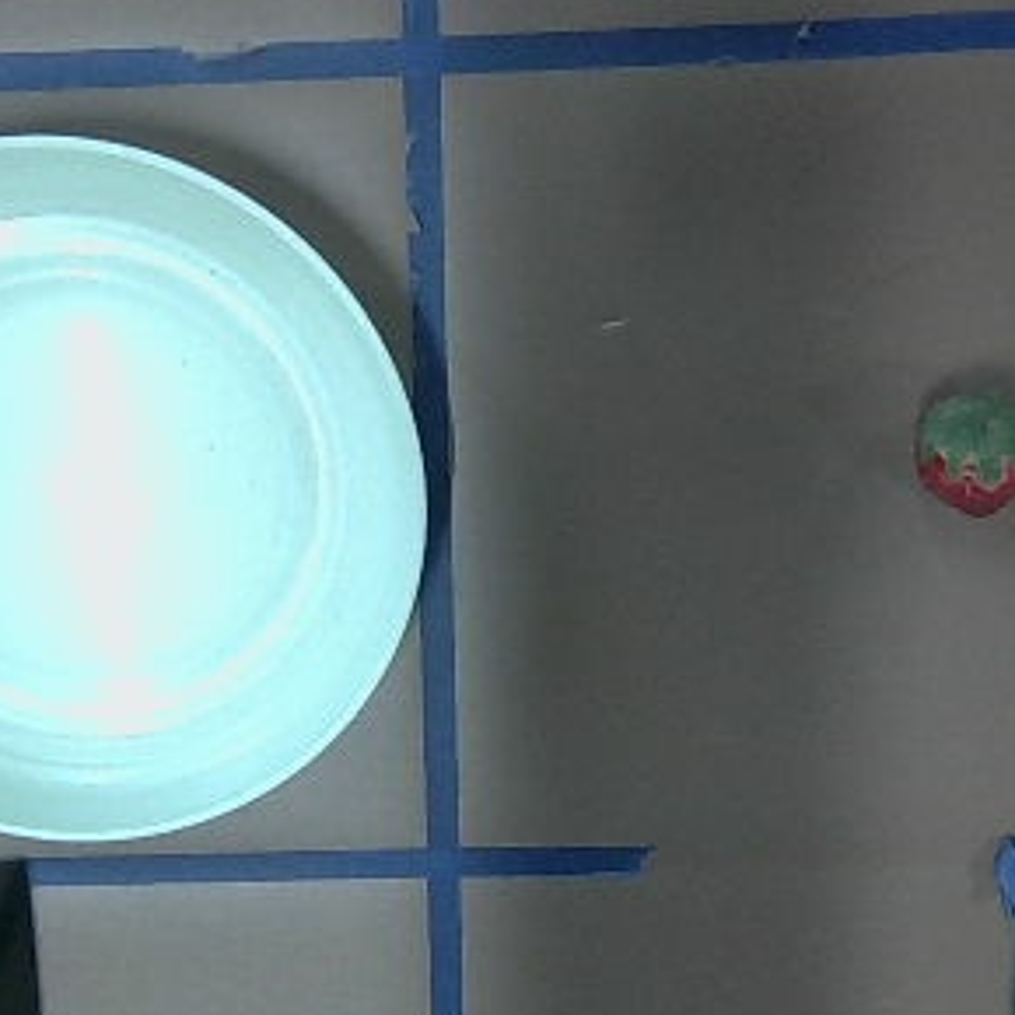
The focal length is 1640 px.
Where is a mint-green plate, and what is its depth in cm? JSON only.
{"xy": [64, 474], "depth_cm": 46.3}
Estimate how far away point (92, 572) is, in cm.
47.1
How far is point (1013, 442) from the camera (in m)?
0.429
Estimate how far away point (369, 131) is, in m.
0.439
